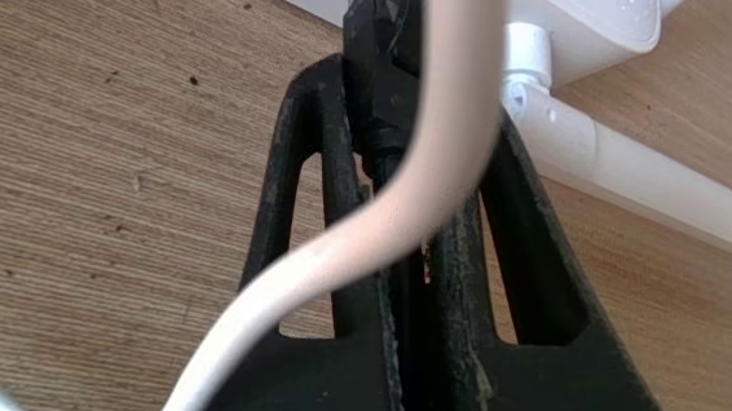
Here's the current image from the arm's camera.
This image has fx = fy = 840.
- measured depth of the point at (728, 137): 290 millimetres
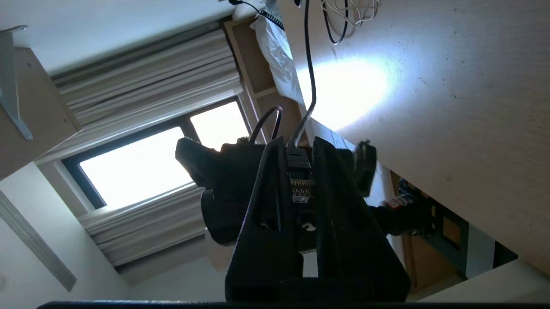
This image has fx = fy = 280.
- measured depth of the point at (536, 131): 295 millimetres
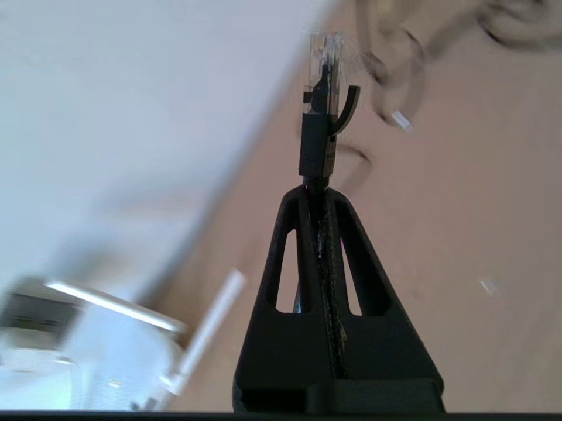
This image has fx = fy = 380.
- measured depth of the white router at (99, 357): 507 millimetres
